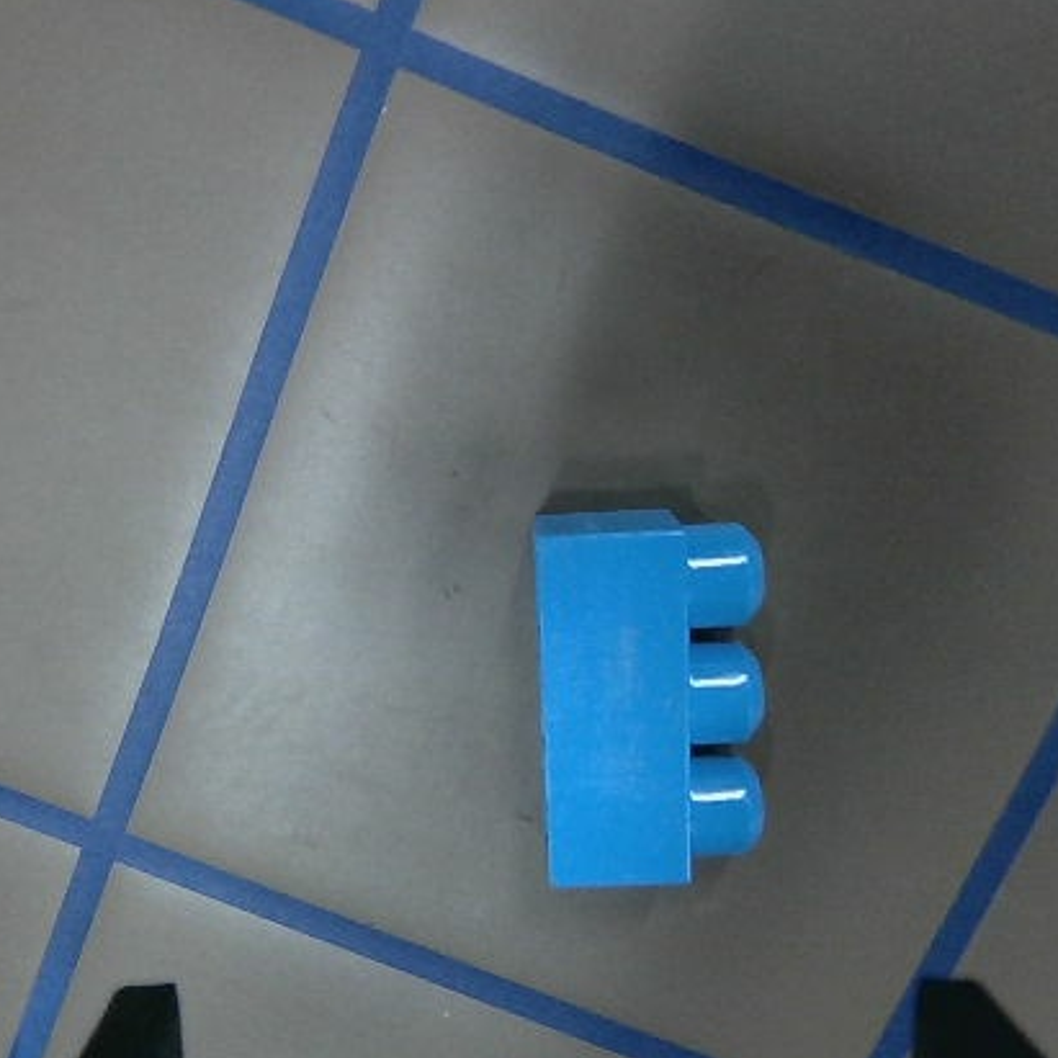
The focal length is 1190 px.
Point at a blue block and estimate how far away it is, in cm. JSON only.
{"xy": [639, 801], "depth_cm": 30.9}
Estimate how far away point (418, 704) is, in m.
0.340
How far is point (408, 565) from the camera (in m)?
0.331
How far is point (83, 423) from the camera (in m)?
0.325
